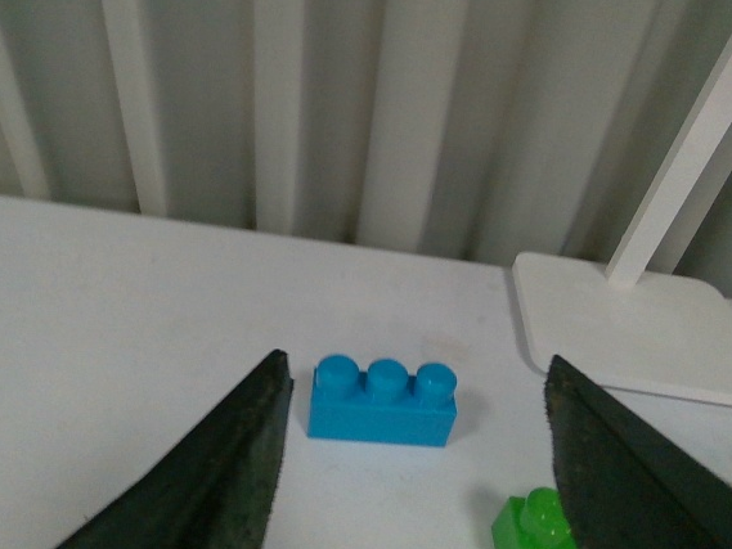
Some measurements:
Tell me how much more distant pixel (386, 26) is than pixel (607, 453). Round it. Answer: 15 inches farther.
Tell me how much more distant pixel (694, 94) is than pixel (275, 459). Round it. Answer: 16 inches farther.
I'm checking: pixel (157, 118) further than 9.9 inches from the camera? Answer: yes
Find the distance between pixel (450, 130) and the camera. Round it. Answer: Approximately 21 inches.
I need to know if pixel (649, 172) is closer than 9 inches to the camera. Answer: no
What is the direct line distance between pixel (450, 130) and pixel (157, 118)? Round it. Answer: ~12 inches
